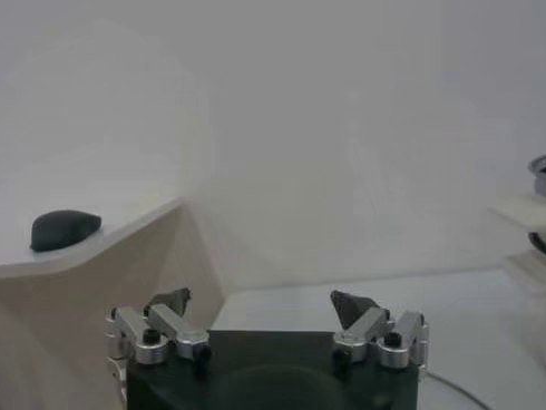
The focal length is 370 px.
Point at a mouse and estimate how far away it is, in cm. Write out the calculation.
Pixel: (64, 227)
Edge pixels: (31, 235), (100, 221)
Size in the image = sqrt((100 - 31)**2 + (235 - 221)**2) = 70 px
Real size ~ 8.6 cm
Distance from the camera = focal length * real size / size in the image = 370 * 8.6 / 70 = 45.5 cm
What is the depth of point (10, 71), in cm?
71.1
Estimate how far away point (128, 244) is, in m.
0.75
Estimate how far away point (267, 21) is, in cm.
60.2
